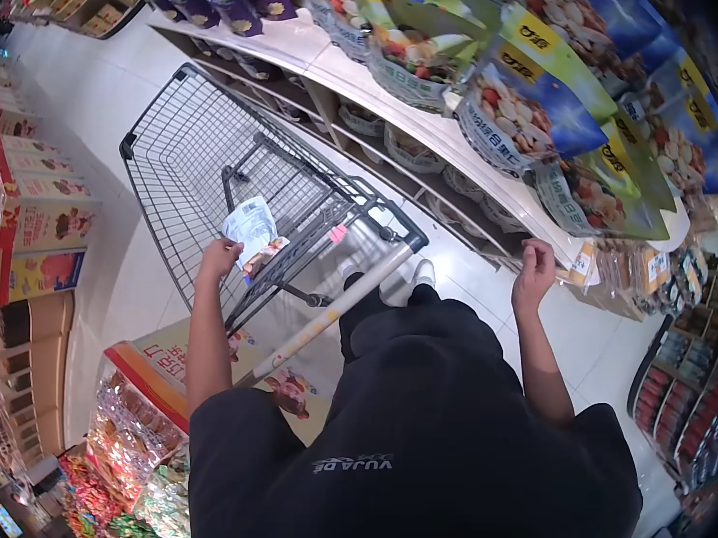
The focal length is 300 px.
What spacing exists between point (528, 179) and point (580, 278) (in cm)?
41.2

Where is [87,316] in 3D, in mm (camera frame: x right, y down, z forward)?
(-2006, 365, 1488)

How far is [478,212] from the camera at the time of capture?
36.44 inches

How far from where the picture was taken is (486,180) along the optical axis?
596 mm

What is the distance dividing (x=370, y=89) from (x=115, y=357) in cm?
103.2

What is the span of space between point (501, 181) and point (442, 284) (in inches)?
33.11

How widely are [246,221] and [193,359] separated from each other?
0.613 m

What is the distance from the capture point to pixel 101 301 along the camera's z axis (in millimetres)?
1508

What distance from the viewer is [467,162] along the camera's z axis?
59.3 centimetres

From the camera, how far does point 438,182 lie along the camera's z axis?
0.925m

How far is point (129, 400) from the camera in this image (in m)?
0.679

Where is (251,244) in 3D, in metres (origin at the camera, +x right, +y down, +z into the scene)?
(-0.340, -0.079, 0.893)

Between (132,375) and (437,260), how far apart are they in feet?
4.336

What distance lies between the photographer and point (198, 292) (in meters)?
0.460

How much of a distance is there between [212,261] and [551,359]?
61.9 cm

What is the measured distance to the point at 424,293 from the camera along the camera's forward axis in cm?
127.8

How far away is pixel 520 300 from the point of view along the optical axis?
0.419 metres

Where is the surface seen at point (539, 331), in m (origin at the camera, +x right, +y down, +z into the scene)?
(0.296, 0.099, 0.409)
